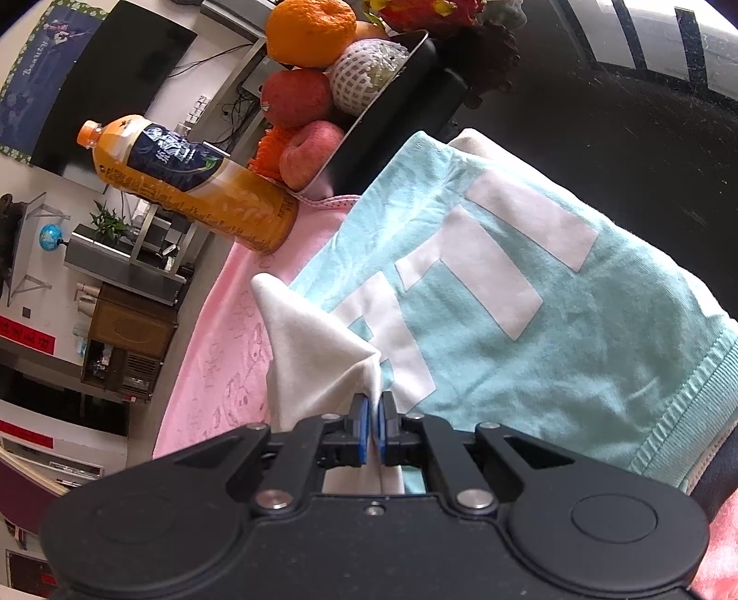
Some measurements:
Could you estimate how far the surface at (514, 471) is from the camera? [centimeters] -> Its depth is about 6 cm.
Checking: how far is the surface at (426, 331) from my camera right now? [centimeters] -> Estimated at 16 cm.
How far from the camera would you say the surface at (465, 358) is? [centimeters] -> 14 cm, roughly.
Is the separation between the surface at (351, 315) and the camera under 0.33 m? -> Yes
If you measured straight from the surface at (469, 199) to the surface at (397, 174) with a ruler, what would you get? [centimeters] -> Around 8 cm, point to point.
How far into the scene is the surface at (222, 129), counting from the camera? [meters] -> Approximately 1.79 m.
